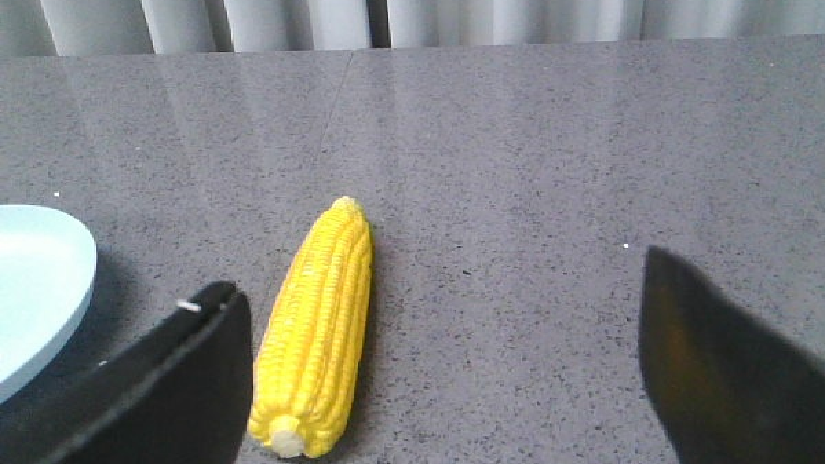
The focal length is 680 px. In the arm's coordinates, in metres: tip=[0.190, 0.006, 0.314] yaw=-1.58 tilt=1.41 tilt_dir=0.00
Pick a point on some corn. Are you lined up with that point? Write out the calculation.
Corn: at (313, 340)
Going straight down, the gripper lands: below the picture
Error right in the picture ~ -0.077 m
Error up in the picture ~ 0.150 m
Picture right, in the arm's axes = (cos(yaw), sin(yaw)) = (cos(-1.58), sin(-1.58)) = (-0.009, -1.000)
Picture up, in the arm's axes = (-sin(yaw), cos(yaw)) = (1.000, -0.009)
Move = error right * picture right + error up * picture up = -0.077 * (-0.009, -1.000) + 0.150 * (1.000, -0.009) = (0.151, 0.076) m
Goal = tip + move = (0.190, 0.006) + (0.151, 0.076) = (0.341, 0.082) m
Distance to move = sqrt(0.151**2 + 0.076**2) = 0.169 m
Lined up (within 0.02 m)? 0.169 >= 0.02, so no
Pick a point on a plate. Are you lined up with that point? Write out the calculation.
Plate: at (47, 248)
Going straight down, the gripper lands: below the picture
Error right in the picture ~ -0.274 m
Error up in the picture ~ 0.266 m
Picture right, in the arm's axes = (cos(yaw), sin(yaw)) = (cos(-1.58), sin(-1.58)) = (-0.009, -1.000)
Picture up, in the arm's axes = (-sin(yaw), cos(yaw)) = (1.000, -0.009)
Move = error right * picture right + error up * picture up = -0.274 * (-0.009, -1.000) + 0.266 * (1.000, -0.009) = (0.268, 0.272) m
Goal = tip + move = (0.190, 0.006) + (0.268, 0.272) = (0.458, 0.278) m
Distance to move = sqrt(0.268**2 + 0.272**2) = 0.382 m
Lined up (within 0.02 m)? 0.382 >= 0.02, so no
